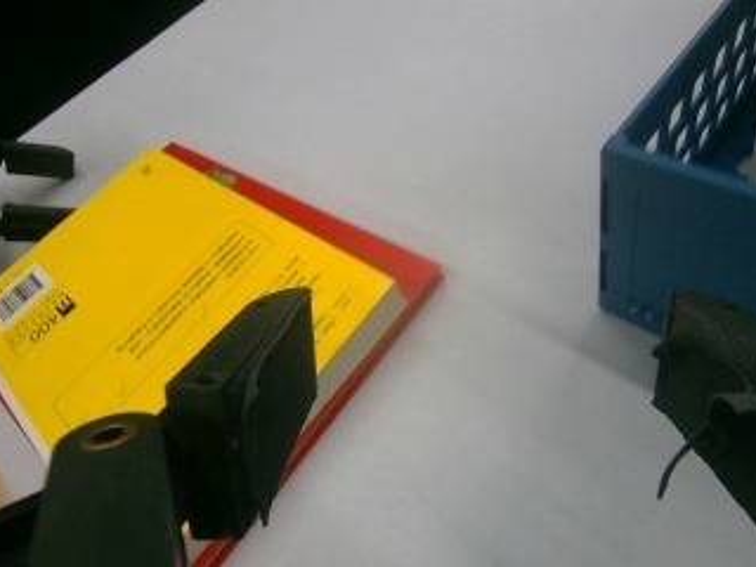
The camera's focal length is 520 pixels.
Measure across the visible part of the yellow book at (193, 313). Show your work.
True span: about 14.6 cm
Opposite edges: (36, 448), (297, 225)
Span in pixels = sqrt((297 - 36)^2 + (448 - 225)^2) = 343 px
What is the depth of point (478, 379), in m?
0.21
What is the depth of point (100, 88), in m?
0.46
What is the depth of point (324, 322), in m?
0.21
